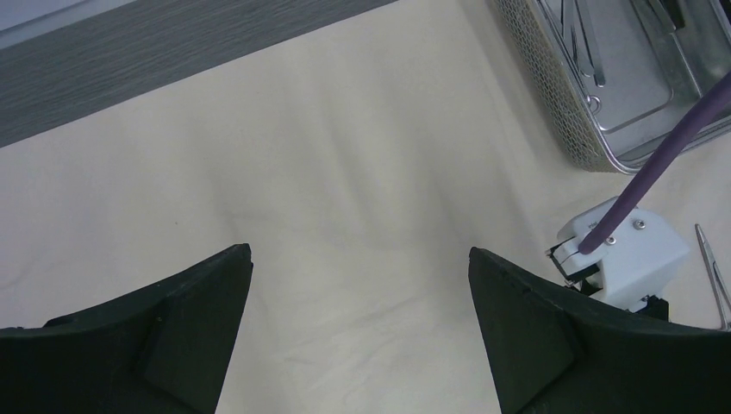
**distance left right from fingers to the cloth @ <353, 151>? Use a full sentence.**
Relative to the jaws, the side-to-side position of the cloth @ <353, 151> is 0.9 cm to the left.

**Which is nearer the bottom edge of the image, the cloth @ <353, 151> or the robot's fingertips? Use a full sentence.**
The robot's fingertips are nearer the bottom of the image than the cloth @ <353, 151>.

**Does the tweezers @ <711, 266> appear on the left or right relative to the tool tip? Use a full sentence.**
With the gripper as reference, the tweezers @ <711, 266> sit to the right.

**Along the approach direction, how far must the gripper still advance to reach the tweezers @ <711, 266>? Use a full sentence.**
Projected onto the approach axis, the distance from the fingertips to the tweezers @ <711, 266> comes to 12.0 cm.

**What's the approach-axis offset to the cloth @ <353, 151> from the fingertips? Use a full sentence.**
Only counting the approach direction, the cloth @ <353, 151> is forward of the fingertip plane by 21.0 cm.

